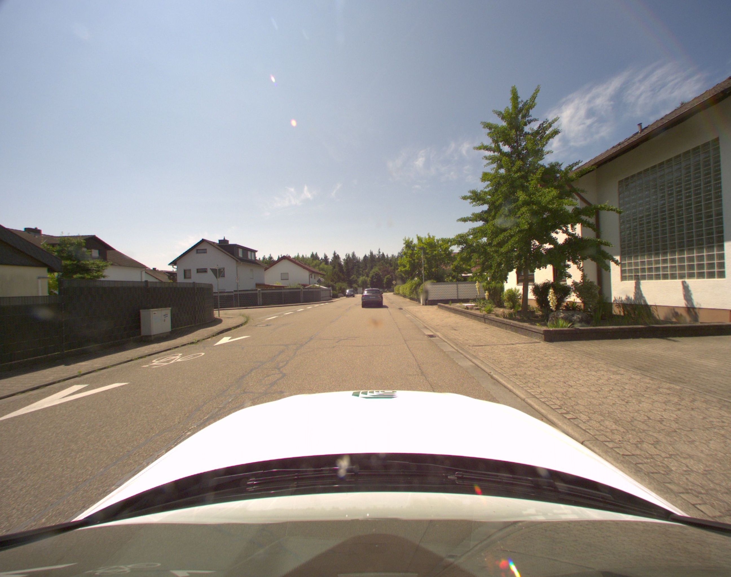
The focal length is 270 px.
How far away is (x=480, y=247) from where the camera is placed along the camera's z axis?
10.7 m

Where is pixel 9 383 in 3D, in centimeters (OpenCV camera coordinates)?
(-666, 176, 504)

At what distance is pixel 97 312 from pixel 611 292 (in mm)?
18317

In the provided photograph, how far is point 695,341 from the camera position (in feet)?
20.2

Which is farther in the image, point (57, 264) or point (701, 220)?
point (57, 264)

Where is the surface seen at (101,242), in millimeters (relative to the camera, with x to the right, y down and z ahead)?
(-37335, -6007, 37913)

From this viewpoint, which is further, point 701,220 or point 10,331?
point 701,220

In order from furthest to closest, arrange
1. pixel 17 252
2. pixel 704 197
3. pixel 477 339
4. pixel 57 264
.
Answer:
pixel 57 264, pixel 17 252, pixel 704 197, pixel 477 339

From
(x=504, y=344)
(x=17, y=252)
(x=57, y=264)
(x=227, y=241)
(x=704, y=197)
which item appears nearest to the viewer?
(x=504, y=344)

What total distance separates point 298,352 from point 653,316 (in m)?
11.2

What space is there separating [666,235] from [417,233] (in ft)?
66.9

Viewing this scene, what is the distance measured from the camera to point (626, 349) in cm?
577

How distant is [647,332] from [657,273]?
466 centimetres

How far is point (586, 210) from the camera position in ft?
32.4

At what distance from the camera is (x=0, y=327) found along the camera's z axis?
5770 millimetres

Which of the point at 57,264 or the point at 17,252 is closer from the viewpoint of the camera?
the point at 17,252

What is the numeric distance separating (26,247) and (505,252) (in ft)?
63.1

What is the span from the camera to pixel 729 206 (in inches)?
299

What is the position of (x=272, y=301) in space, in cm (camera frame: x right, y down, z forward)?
(-1143, 173, 3173)

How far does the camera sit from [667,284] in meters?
9.30

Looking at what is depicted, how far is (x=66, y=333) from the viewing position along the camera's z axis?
6.95m

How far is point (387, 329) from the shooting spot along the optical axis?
10166mm

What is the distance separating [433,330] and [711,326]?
689 cm
